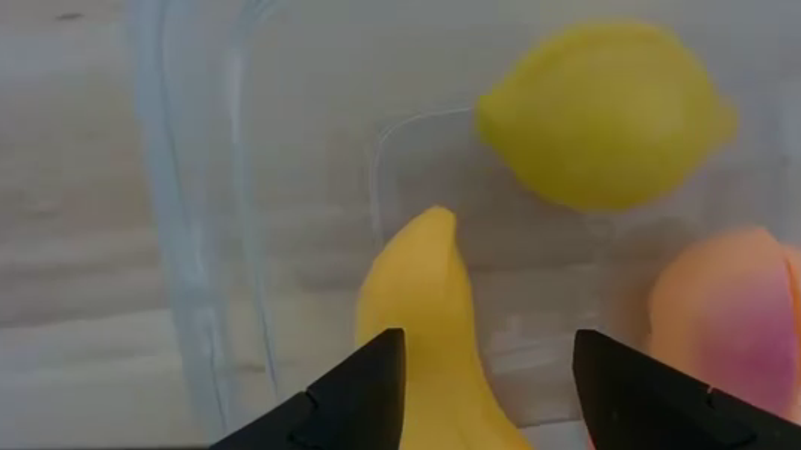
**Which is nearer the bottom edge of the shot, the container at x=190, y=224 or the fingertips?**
The fingertips

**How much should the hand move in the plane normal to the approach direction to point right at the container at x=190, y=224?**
Left by 83 millimetres and up by 22 millimetres

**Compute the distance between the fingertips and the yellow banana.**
About 15 millimetres

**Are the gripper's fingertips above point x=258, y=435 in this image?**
Yes

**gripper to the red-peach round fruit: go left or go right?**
Right

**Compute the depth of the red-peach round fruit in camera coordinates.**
About 103 millimetres

